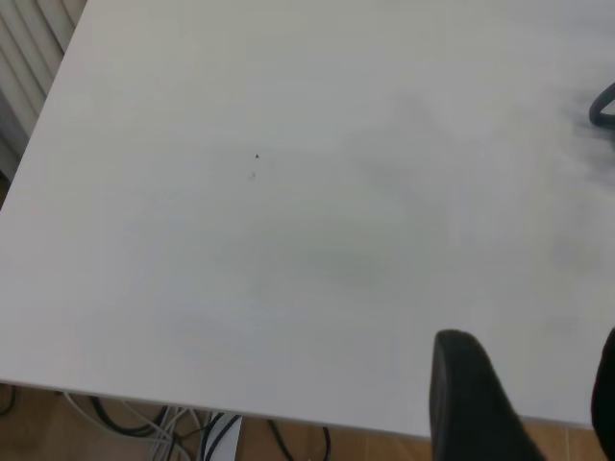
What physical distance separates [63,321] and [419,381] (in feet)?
0.95

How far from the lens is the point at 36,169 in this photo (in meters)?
0.55

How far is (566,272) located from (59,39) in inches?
26.44

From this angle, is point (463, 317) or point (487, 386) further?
point (463, 317)

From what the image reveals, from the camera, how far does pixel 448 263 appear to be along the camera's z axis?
50.5 cm

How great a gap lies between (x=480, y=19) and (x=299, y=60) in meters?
0.20

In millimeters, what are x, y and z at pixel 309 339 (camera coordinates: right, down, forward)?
(-3, 83, 475)

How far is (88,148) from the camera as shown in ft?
1.84

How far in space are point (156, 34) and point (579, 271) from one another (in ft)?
1.56

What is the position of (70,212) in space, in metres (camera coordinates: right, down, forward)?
(-0.217, -0.022, 0.529)

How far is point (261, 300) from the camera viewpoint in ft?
1.61

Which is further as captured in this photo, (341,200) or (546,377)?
(341,200)

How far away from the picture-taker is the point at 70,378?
1.518ft

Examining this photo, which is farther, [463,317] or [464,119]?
[464,119]

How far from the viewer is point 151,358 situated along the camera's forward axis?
46.9 cm

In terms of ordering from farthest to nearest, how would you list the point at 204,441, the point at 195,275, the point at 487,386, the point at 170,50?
the point at 204,441
the point at 170,50
the point at 195,275
the point at 487,386

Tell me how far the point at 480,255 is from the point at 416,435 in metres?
0.16

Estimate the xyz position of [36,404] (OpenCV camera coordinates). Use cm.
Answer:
(-68.6, 41.4, 146.8)

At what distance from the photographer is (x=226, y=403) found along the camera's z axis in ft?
1.49

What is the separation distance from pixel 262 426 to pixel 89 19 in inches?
40.41

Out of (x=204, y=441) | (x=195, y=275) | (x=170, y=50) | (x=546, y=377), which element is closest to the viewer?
(x=546, y=377)

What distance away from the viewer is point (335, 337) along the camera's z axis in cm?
47.6

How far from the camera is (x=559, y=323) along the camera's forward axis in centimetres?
48.0
